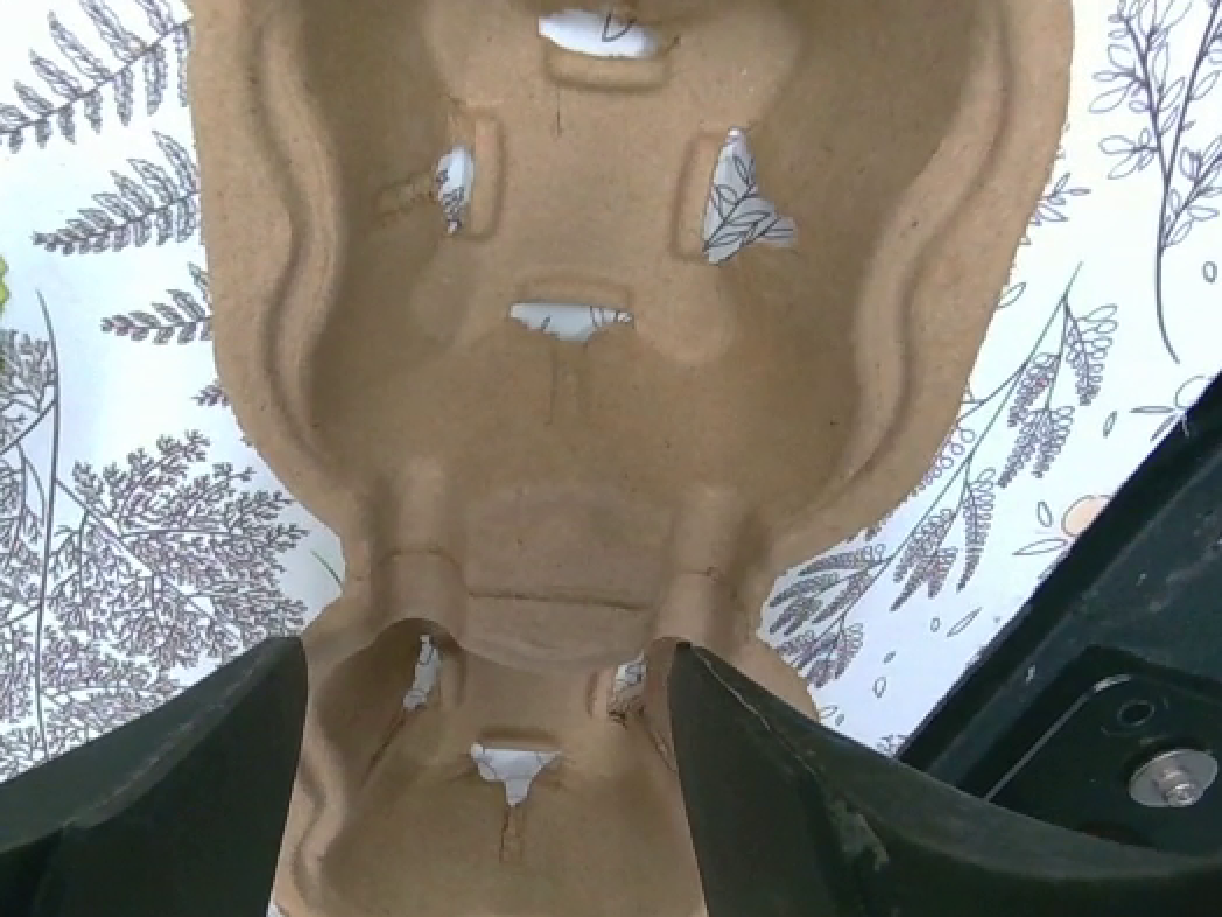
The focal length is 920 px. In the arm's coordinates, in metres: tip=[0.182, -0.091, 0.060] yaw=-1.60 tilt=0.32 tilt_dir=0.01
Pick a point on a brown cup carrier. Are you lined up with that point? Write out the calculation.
Brown cup carrier: pixel (556, 509)
Where the gripper would land: (486, 665)
Offset right in the picture ≈ 0.011 m
Offset up in the picture ≈ 0.024 m
Picture right, in the arm's axes = (cos(yaw), sin(yaw)) = (cos(-1.60), sin(-1.60)) = (-0.029, -1.000)
Picture up, in the arm's axes = (-sin(yaw), cos(yaw)) = (1.000, -0.029)
Move = offset right * picture right + offset up * picture up = 0.011 * (-0.029, -1.000) + 0.024 * (1.000, -0.029) = (0.024, -0.012) m
New position = tip + move = (0.182, -0.091) + (0.024, -0.012) = (0.206, -0.103) m
Distance to move = sqrt(0.024^2 + (-0.012)^2) = 0.027 m
Lined up (within 0.02 m)? 0.027 >= 0.02, so no
